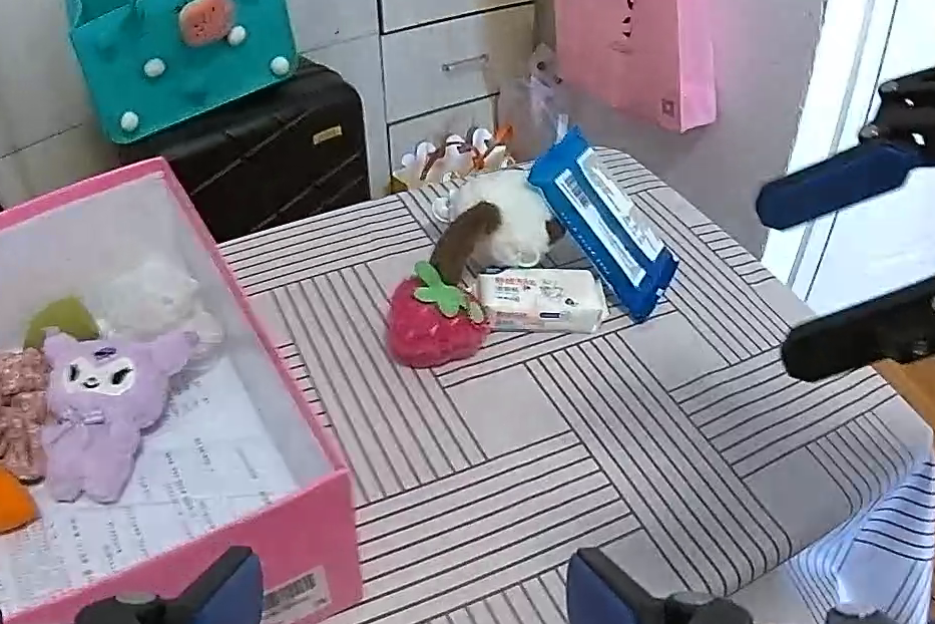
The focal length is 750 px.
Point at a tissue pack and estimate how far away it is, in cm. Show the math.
Position in the image: (542, 301)
Edge pixels: (478, 299), (605, 301)
Span in pixels = √((605 − 478)² + (301 − 299)²) = 127 px
True span ≈ 8.3 cm
Depth = focal length × true span ÷ span in pixels = 750 × 8.3 ÷ 127 = 49.0 cm
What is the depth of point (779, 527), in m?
0.374
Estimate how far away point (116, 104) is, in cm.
88.9
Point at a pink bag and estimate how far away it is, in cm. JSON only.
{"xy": [633, 36], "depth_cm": 102.0}
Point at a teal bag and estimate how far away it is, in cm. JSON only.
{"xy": [177, 36], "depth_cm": 86.9}
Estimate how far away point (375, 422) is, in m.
0.435
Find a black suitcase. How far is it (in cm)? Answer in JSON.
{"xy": [252, 145], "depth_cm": 98.7}
